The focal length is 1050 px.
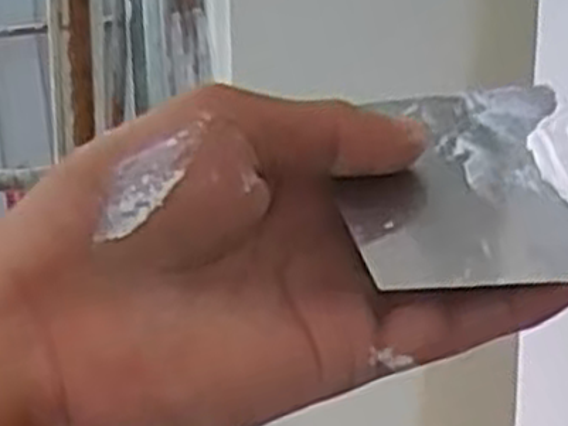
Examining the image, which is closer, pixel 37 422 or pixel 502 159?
pixel 37 422

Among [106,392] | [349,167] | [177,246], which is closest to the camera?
[106,392]

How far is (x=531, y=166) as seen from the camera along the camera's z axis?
28.5 cm

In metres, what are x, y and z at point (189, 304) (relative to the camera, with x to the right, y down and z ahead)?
(-0.021, 0.021, 0.239)

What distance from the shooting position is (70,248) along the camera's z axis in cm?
22.5

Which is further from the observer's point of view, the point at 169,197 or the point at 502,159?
the point at 502,159

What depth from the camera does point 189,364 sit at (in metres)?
0.227

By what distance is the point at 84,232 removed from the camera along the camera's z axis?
225mm

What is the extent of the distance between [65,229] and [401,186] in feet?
0.323

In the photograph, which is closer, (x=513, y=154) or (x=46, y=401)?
(x=46, y=401)

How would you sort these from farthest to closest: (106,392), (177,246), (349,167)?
(349,167) > (177,246) > (106,392)

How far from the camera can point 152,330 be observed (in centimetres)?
22.9

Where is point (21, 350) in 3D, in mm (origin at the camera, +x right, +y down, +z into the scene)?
(-54, 28, 223)

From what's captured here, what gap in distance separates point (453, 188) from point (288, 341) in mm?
70

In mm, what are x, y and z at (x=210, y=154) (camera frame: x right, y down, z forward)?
(-17, -13, 242)

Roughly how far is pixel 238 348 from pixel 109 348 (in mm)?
29

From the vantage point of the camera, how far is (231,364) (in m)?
0.231

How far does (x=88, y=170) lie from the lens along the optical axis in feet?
0.763

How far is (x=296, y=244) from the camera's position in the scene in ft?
0.924

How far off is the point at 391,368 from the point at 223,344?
0.163 feet

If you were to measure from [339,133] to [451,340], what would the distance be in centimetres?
6.0

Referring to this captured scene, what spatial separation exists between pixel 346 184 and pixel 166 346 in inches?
2.97

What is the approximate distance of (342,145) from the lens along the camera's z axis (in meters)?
0.272
